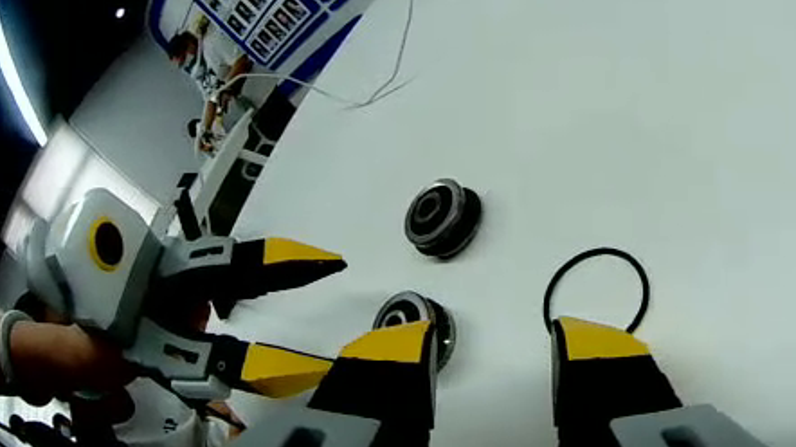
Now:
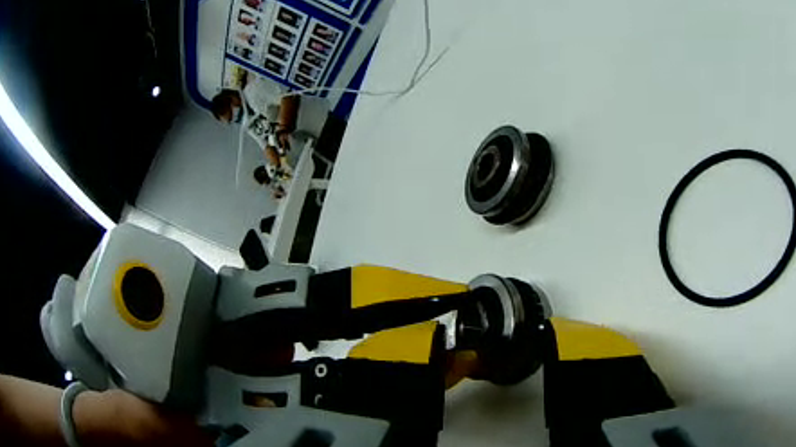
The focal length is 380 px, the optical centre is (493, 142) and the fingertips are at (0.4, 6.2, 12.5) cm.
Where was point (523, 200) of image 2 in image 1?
[450, 242]
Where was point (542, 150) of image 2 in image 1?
[474, 206]
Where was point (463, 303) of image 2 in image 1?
[391, 311]
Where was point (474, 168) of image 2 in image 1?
[416, 206]
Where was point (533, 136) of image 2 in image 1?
[469, 192]
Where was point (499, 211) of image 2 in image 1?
[430, 246]
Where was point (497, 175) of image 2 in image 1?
[435, 218]
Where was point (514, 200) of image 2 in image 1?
[443, 241]
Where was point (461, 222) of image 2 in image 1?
[396, 245]
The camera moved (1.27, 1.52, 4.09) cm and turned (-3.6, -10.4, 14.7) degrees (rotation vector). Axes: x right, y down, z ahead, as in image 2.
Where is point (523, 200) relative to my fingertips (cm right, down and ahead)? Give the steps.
In image 1: (450, 242)
Lens distortion: small
With the camera's turn undone = (450, 242) rotated by (3.6, 10.4, -14.7) degrees = (542, 216)
Disparity in x = 542 − 523 = 19 px
Pixels from centre = 542 − 493 = 49 px
Depth = (focal length × move right − pixels from centre × move ahead) / disparity = (380 × 1.27 − 49 × 4.09) / 19 = (482.6 − 200.41) / 19 = 282.19 / 19 = 14.9 cm
Right of the camera = (x − centre x) × depth / focal length = (523 − 493) × 14.9 / 380 = 1.2 cm
Down from the camera = (y − centre y) × depth / focal length = (200 − 142) × 14.9 / 380 = 2.3 cm
From the fingertips = (right, down, depth) − fingertips = (1.2, 2.3, 14.9) − (0.4, 6.2, 12.5) = (0.8, -3.9, 2.4) cm
Between the fingers? no
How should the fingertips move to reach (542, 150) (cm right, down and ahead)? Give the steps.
In image 1: (474, 206)
Lens distortion: small
With the camera's turn undone = (474, 206) rotated by (3.6, 10.4, -14.7) degrees = (556, 176)
Disparity in y = 176 − 150 = 26 px
Pixels from centre = 176 − 142 = 34 px
Depth = (focal length × move down − pixels from centre × move ahead) / disparity = (380 × 1.52 − 34 × 4.09) / 26 = (577.6 − 139.06) / 26 = 438.54 / 26 = 16.9 cm
Right of the camera = (x − centre x) × depth / focal length = (542 − 493) × 16.9 / 380 = 2.2 cm
Down from the camera = (y − centre y) × depth / focal length = (150 − 142) × 16.9 / 380 = 0.4 cm
From the fingertips = (right, down, depth) − fingertips = (2.2, 0.4, 16.9) − (0.4, 6.2, 12.5) = (1.8, -5.8, 4.4) cm
Between the fingers? no
